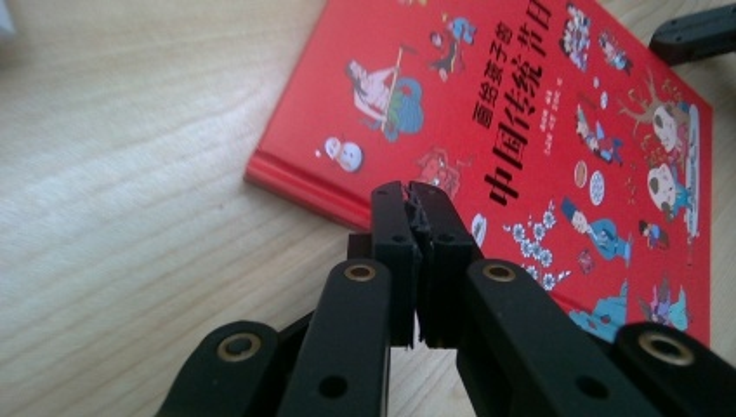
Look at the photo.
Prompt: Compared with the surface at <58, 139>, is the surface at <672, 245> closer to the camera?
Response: nope

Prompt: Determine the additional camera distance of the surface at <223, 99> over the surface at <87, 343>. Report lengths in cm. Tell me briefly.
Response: 2.5 cm.

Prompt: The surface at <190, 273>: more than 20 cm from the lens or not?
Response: nope

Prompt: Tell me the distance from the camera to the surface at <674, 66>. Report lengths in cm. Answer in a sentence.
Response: It's about 25.2 cm away.

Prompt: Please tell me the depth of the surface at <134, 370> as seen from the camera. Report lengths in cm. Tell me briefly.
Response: 9.9 cm from the camera.

